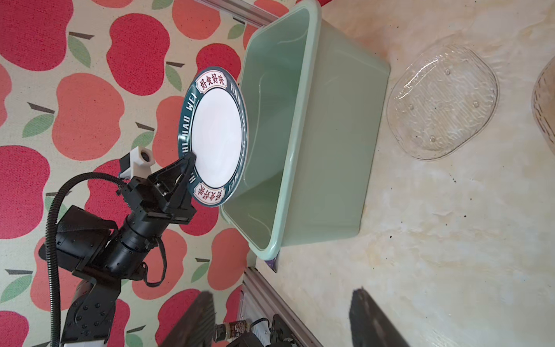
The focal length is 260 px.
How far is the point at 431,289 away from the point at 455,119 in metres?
0.22

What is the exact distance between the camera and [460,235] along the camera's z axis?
33.7 cm

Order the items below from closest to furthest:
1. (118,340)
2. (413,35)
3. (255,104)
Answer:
1. (413,35)
2. (255,104)
3. (118,340)

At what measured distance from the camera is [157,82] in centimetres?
66.9

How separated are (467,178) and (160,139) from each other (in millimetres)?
668

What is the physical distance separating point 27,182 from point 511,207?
85.4 centimetres

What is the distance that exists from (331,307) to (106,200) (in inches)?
22.57

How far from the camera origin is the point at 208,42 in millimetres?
718

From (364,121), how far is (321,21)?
0.551ft

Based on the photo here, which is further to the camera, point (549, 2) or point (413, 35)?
point (413, 35)

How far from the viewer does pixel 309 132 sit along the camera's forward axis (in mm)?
364

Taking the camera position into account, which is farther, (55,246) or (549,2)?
(55,246)

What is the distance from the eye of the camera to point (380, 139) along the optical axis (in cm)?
45.6

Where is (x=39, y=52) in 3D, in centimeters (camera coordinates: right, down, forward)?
(-50.8, -24.2, 54.8)

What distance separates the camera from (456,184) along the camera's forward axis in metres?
0.34

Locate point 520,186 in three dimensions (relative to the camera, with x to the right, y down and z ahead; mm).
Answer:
(272, 13, 288)

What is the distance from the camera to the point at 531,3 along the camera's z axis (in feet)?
0.94

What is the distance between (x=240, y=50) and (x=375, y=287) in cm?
67.4

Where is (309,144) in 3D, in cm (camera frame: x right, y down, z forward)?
(4.6, -4.0, 36.8)

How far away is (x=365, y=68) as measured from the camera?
0.41 meters

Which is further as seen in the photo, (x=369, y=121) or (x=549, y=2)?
(x=369, y=121)

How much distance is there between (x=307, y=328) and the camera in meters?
0.59

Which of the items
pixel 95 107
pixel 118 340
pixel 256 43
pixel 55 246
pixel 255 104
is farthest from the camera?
pixel 118 340
